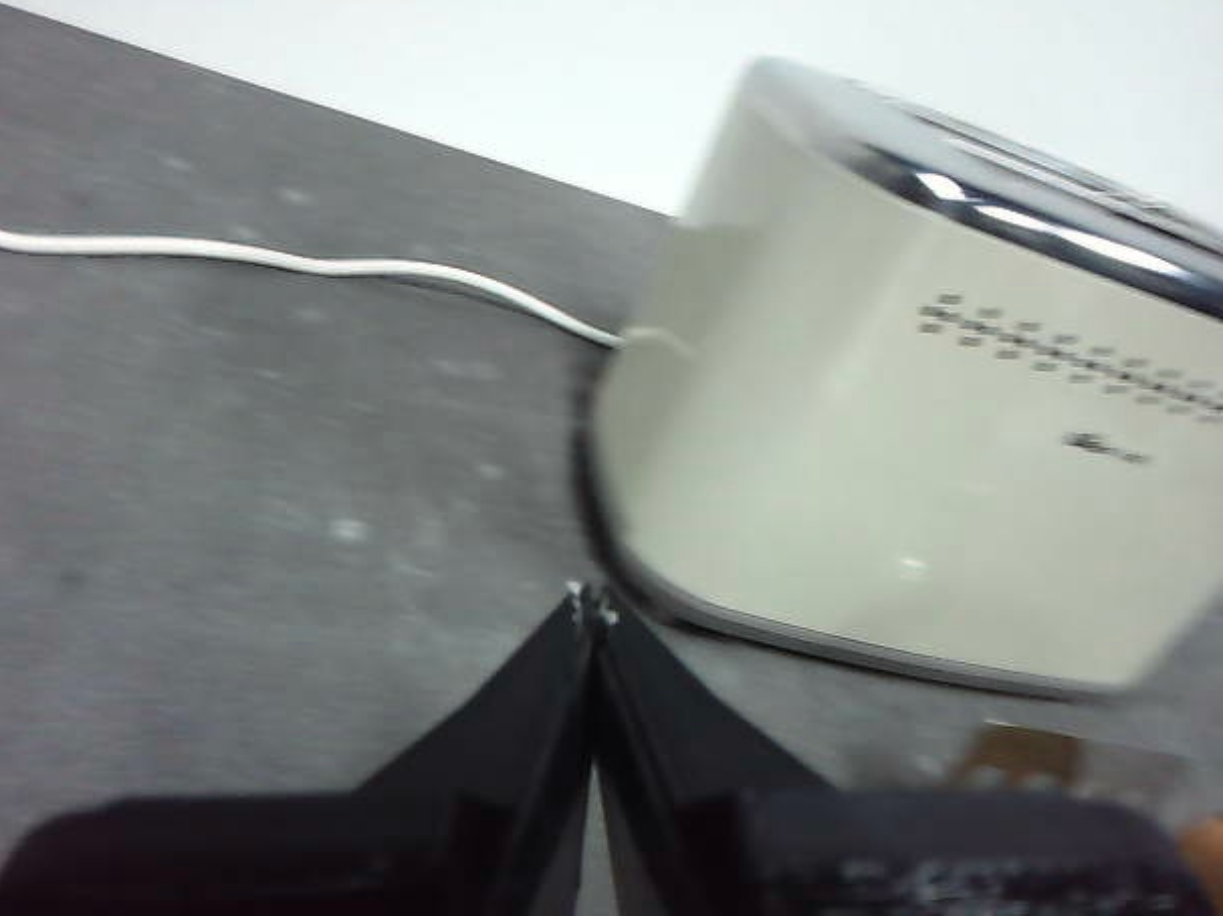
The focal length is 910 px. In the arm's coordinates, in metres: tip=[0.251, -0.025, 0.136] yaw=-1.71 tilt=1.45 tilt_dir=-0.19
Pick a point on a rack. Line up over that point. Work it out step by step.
Rack: pixel (1062, 761)
Spot straight below the gripper: below the picture
Offset right in the picture ≈ 0.166 m
Offset up in the picture ≈ 0.082 m
Picture right, in the arm's axes = (cos(yaw), sin(yaw)) = (cos(-1.71), sin(-1.71)) = (-0.139, -0.990)
Picture up, in the arm's axes = (-sin(yaw), cos(yaw)) = (0.990, -0.139)
Move = offset right * picture right + offset up * picture up = 0.166 * (-0.139, -0.990) + 0.082 * (0.990, -0.139) = (0.058, -0.176) m
Target = tip + move = (0.251, -0.025) + (0.058, -0.176) = (0.309, -0.201) m
Distance to move = sqrt(0.058^2 + (-0.176)^2) = 0.185 m
Already lined up (within 0.02 m)? 0.185 >= 0.02, so no
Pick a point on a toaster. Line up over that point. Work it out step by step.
Toaster: pixel (901, 412)
Spot straight below the gripper: below the picture
Offset right in the picture ≈ 0.099 m
Offset up in the picture ≈ 0.141 m
Picture right, in the arm's axes = (cos(yaw), sin(yaw)) = (cos(-1.71), sin(-1.71)) = (-0.139, -0.990)
Picture up, in the arm's axes = (-sin(yaw), cos(yaw)) = (0.990, -0.139)
Move = offset right * picture right + offset up * picture up = 0.099 * (-0.139, -0.990) + 0.141 * (0.990, -0.139) = (0.126, -0.118) m
Target = tip + move = (0.251, -0.025) + (0.126, -0.118) = (0.377, -0.143) m
Distance to move = sqrt(0.126^2 + (-0.118)^2) = 0.173 m
Already lined up (within 0.02 m)? 0.173 >= 0.02, so no
